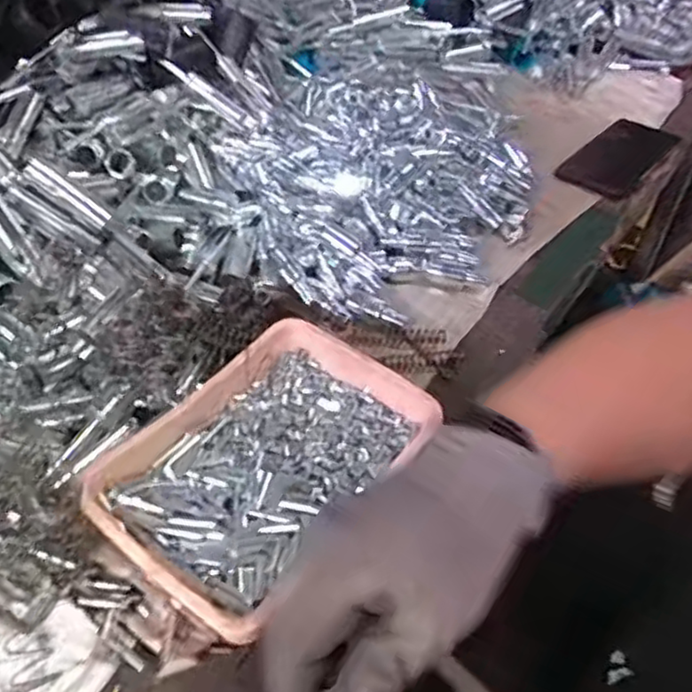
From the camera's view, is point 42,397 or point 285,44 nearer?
point 42,397

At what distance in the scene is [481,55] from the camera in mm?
888

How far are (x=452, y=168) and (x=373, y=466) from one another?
345mm

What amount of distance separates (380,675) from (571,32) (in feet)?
3.000

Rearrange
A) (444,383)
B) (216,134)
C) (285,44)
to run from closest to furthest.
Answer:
(444,383) < (216,134) < (285,44)

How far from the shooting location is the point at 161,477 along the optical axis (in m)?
0.430

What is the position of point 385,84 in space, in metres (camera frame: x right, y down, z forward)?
(0.046, -0.304, 0.822)

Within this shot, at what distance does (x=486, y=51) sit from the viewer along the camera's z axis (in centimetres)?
89.1

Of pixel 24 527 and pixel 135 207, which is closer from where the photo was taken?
pixel 24 527

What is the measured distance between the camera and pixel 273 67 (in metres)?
0.797

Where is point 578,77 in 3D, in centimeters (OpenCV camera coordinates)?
(29.7, -34.3, 90.2)

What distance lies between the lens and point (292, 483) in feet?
1.471

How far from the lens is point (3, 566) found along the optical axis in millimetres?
402

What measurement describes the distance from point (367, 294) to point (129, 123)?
0.275 metres

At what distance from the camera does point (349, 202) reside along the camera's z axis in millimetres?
625

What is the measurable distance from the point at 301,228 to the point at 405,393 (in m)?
0.192

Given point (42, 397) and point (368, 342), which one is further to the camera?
point (368, 342)

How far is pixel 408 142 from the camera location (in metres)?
0.668

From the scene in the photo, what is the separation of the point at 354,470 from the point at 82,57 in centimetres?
44.6

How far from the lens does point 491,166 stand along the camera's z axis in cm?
70.3

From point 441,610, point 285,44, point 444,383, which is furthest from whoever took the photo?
point 285,44

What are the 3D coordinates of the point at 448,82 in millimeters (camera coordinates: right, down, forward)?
(126, -323, 869)

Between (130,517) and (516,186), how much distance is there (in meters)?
0.494
